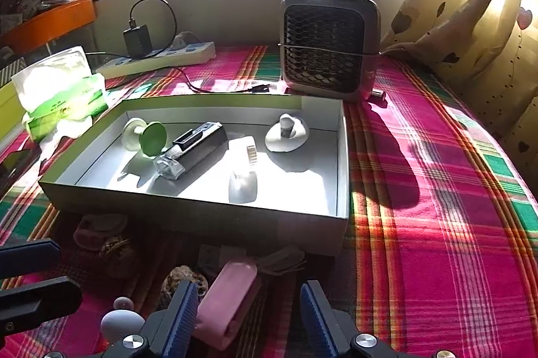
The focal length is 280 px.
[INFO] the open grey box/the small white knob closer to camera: small white knob
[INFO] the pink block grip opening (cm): 2
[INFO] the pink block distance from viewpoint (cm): 13
